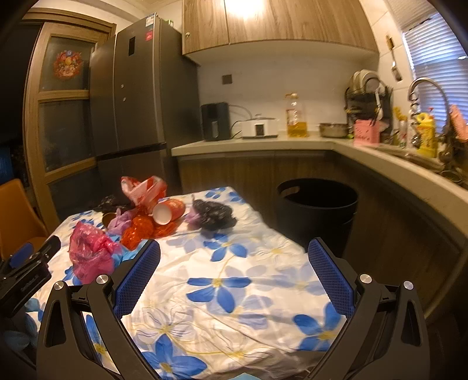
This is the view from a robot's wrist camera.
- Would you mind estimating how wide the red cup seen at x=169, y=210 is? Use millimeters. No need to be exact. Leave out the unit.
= 51
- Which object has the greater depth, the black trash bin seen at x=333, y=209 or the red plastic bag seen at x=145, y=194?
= red plastic bag
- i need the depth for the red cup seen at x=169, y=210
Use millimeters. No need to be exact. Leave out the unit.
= 406
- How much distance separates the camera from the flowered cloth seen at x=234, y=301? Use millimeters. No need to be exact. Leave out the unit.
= 242
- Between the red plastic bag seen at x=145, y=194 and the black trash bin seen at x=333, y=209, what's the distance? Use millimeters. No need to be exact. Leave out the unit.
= 410
